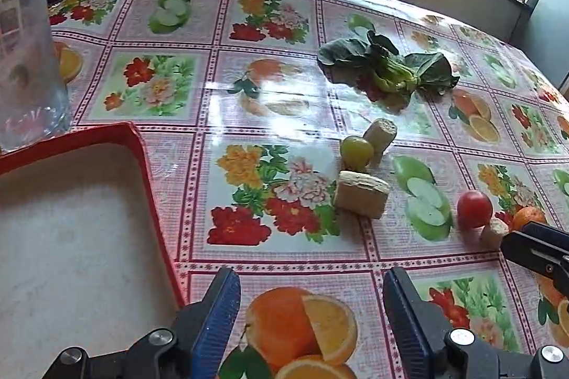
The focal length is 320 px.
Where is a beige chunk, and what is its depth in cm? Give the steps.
Location: (360, 193)
Edges: (336, 186), (386, 201)
Size in the image = sqrt((386 - 336)**2 + (201 - 186)**2) = 52 px
True size ~ 3.6 cm
Depth = focal length * true size / size in the image = 320 * 3.6 / 52 = 22.2 cm
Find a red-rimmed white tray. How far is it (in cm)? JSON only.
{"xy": [42, 252], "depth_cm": 15.4}
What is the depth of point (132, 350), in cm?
6.7
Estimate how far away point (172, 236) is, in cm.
19.2
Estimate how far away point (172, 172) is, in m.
0.222
